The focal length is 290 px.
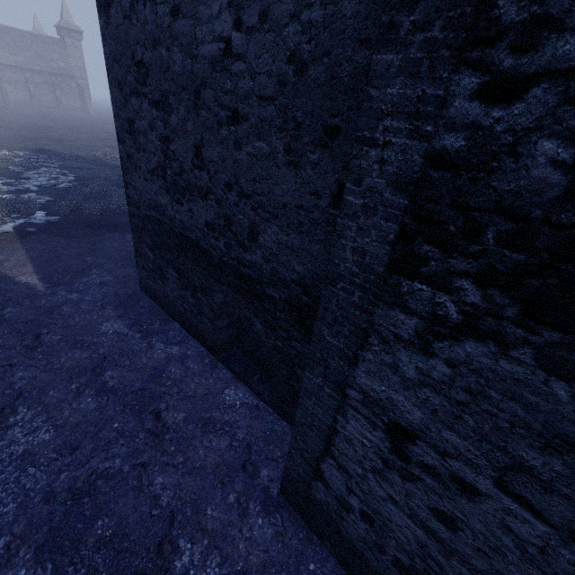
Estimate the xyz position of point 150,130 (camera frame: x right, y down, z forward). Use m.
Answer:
(-2.31, -2.64, 4.84)

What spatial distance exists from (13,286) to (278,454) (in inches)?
302

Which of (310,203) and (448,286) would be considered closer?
(448,286)

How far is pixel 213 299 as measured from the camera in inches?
203

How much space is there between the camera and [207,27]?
10.7 feet

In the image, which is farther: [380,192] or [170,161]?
[170,161]

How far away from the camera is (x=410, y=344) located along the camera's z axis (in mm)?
1917

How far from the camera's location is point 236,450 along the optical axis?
4348 mm

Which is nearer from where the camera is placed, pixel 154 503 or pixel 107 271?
pixel 154 503

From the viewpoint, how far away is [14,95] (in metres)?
57.9

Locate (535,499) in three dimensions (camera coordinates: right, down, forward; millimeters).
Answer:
(1418, 1208, 1642)

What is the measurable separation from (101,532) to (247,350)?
10.4ft

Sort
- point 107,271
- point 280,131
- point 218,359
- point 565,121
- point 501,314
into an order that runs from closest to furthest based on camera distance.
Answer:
1. point 565,121
2. point 501,314
3. point 280,131
4. point 218,359
5. point 107,271

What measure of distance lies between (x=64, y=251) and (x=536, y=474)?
11388 mm

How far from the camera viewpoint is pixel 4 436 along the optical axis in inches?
162

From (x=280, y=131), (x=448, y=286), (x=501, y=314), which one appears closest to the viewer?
(x=501, y=314)

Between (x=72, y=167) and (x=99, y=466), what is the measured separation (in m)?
21.3

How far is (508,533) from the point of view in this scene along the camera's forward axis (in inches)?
71.3

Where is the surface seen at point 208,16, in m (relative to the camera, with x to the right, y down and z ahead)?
(-0.87, -3.01, 3.19)

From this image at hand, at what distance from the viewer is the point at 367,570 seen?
3.01 m

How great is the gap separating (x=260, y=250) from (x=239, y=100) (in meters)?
1.73

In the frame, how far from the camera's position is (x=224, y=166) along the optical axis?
3.79 meters

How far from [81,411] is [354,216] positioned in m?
5.19
